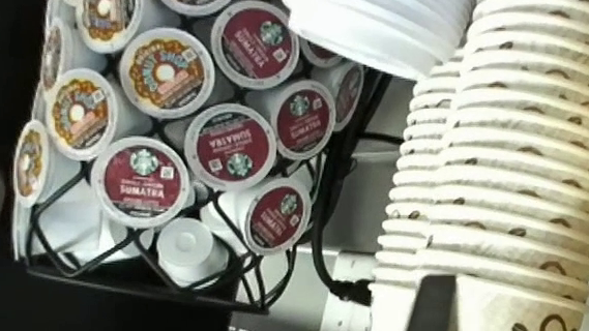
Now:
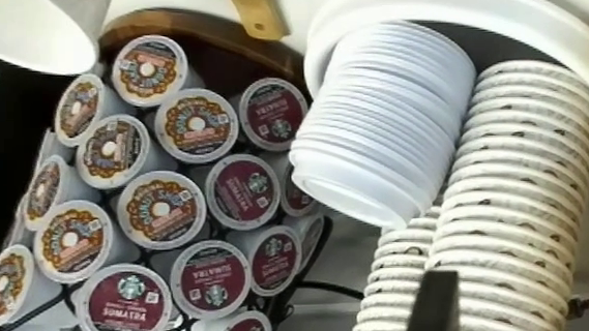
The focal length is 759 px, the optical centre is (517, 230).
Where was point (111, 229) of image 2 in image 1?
[115, 99]
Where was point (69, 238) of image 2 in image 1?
[76, 111]
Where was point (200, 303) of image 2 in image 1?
[222, 174]
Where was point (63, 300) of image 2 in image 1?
[84, 177]
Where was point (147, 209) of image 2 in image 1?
[150, 74]
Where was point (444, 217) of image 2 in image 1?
[465, 65]
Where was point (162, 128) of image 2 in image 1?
out of view
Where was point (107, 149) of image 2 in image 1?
[102, 7]
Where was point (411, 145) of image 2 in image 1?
out of view
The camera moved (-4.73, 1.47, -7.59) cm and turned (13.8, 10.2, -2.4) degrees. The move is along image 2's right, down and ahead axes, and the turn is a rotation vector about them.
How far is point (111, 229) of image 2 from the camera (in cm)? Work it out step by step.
Same point in image 1: (115, 99)
Lens distortion: small
Without the rotation = (115, 99) rotated by (-13.8, -10.2, 2.4) degrees = (-67, 258)
Shift in x = -67 − 111 = -178 px
Pixels from centre = -67 − 517 = -584 px
Depth = (focal length × move right − pixels from centre × move ahead) ÷ shift = (759 × (-4.73) − (-584) × (-7.59)) ÷ (-178) = (-3590.07 − 4432.56) ÷ (-178) = -8022.63 ÷ (-178) = 45.1 cm
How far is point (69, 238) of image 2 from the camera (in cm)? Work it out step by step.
Same point in image 1: (76, 111)
Lens distortion: small
Without the rotation = (76, 111) rotated by (-13.8, -10.2, 2.4) degrees = (-118, 268)
Shift in x = -118 − 69 = -187 px
Pixels from centre = -118 − 517 = -635 px
Depth = (focal length × move right − pixels from centre × move ahead) ÷ shift = (759 × (-4.73) − (-635) × (-7.59)) ÷ (-187) = (-3590.07 − 4819.65) ÷ (-187) = -8409.72 ÷ (-187) = 45.0 cm
